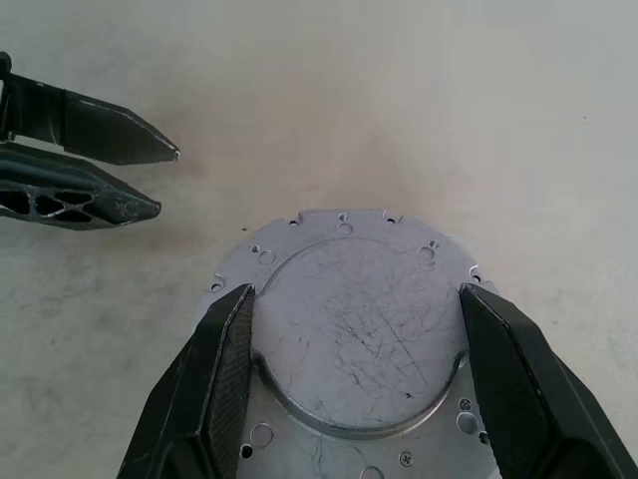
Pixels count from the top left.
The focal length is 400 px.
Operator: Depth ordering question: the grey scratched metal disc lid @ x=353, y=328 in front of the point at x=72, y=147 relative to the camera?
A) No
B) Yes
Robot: B
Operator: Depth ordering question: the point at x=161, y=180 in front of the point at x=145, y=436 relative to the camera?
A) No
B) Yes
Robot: A
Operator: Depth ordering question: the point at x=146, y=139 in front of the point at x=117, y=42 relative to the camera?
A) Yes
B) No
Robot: A
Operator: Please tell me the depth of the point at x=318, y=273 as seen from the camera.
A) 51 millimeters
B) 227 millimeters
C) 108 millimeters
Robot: C
